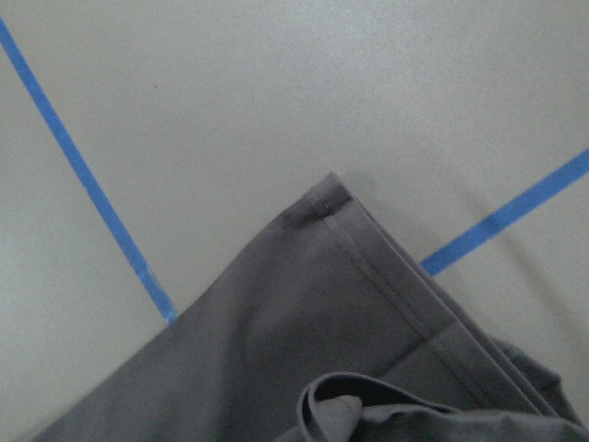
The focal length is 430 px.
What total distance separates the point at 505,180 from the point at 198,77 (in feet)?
0.610

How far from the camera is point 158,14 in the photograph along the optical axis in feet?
0.890

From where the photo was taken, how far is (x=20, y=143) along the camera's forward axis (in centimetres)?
29.2

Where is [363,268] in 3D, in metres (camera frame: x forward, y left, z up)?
(0.231, -0.037, -0.026)

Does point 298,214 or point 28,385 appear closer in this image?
point 298,214

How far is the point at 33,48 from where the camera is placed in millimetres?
293

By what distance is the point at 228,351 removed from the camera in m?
0.247

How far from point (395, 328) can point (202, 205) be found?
13.1cm

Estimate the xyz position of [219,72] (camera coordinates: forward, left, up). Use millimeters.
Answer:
(259, 46, 90)

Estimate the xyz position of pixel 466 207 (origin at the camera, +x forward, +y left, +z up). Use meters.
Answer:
(0.221, -0.089, 0.006)

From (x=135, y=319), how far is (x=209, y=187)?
3.71 inches

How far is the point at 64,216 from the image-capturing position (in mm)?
280

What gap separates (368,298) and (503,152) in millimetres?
103

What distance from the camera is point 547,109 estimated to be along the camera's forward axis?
0.216 meters

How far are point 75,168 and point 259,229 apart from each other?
135 millimetres

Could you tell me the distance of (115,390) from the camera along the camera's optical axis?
0.262 m

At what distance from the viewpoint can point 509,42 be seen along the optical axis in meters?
0.222

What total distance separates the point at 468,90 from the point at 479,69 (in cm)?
1.3

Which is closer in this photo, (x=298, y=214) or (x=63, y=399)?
(x=298, y=214)

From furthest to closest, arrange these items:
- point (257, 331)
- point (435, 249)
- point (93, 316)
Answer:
point (93, 316)
point (257, 331)
point (435, 249)

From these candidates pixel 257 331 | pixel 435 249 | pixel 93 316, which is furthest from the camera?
pixel 93 316

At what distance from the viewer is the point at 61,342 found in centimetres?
27.5
